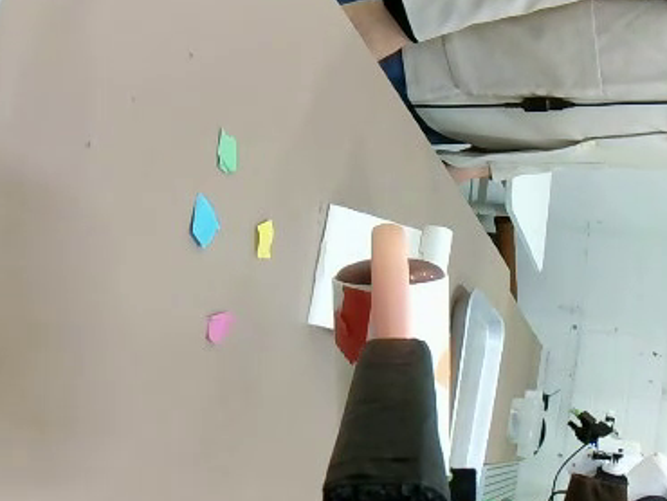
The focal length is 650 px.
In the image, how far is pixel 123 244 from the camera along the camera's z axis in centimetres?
33.2

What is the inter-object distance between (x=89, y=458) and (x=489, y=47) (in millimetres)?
666

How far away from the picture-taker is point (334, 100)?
0.542m

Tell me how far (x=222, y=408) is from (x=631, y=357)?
3.621 m

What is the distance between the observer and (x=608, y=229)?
12.428 feet

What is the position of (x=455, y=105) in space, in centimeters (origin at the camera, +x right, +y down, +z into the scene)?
(16.0, -19.4, 84.5)

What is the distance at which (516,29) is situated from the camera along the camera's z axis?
29.43 inches

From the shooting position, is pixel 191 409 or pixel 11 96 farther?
pixel 191 409

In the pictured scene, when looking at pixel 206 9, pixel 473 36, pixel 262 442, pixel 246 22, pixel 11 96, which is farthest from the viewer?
pixel 473 36

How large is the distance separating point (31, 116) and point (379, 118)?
407 mm

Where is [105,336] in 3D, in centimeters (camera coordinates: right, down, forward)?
(-11.8, 4.3, 32.3)

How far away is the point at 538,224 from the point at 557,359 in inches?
90.83

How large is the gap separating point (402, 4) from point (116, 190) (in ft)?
1.769

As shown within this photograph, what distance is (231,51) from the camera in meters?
0.407

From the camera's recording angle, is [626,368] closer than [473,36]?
No

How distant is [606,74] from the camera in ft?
2.396

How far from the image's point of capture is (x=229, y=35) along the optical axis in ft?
1.322

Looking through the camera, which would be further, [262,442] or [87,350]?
[262,442]

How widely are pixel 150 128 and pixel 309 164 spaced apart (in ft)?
0.608

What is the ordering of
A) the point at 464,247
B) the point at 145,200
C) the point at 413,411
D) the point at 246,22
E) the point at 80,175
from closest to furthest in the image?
1. the point at 413,411
2. the point at 80,175
3. the point at 145,200
4. the point at 246,22
5. the point at 464,247

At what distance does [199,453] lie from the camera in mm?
400

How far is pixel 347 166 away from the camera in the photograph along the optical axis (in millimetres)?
576

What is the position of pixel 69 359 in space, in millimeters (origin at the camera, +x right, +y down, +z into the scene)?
(-129, 52, 299)
